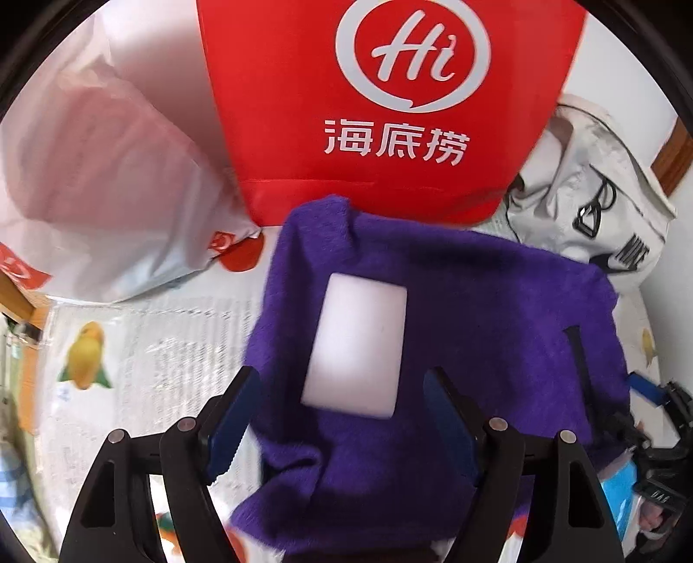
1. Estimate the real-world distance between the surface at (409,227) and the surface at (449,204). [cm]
5.0
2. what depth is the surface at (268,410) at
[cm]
12.6
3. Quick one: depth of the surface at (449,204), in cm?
19.6
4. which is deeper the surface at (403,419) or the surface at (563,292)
surface at (563,292)
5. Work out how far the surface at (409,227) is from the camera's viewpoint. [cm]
18.3
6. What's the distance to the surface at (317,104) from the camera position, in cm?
12.0
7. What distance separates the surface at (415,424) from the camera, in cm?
15.6
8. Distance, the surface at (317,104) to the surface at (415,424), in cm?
20.5
